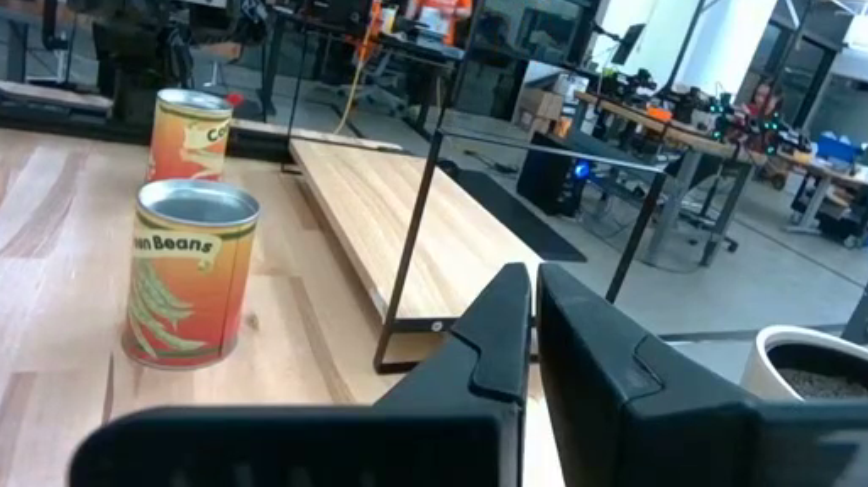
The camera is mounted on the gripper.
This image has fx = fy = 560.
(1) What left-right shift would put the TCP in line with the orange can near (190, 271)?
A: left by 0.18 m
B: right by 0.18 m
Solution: A
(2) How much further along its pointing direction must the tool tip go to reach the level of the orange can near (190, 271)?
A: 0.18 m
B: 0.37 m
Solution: A
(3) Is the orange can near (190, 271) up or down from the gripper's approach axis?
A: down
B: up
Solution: A
